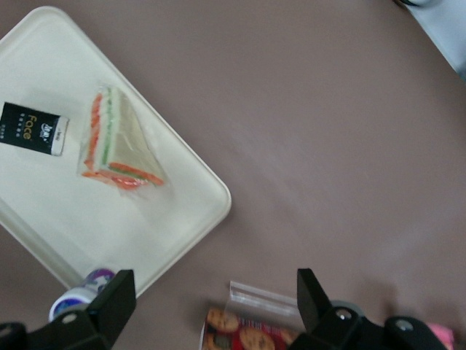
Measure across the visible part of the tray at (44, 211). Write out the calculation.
True span ≈ 27.0 cm
Edge pixels: (5, 228), (144, 99)
Span in pixels = √((144 − 5)² + (228 − 99)²) = 190 px
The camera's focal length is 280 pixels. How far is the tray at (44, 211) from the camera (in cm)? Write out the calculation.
Distance = focal length × true span ÷ span in pixels = 280 × 27.0 ÷ 190 = 39.8 cm
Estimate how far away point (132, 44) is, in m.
0.39
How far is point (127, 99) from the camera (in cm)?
39.3
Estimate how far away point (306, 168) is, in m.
0.41
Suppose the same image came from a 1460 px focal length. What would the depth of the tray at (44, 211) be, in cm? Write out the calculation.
Distance = focal length × true span ÷ span in pixels = 1460 × 27.0 ÷ 190 = 207.5 cm
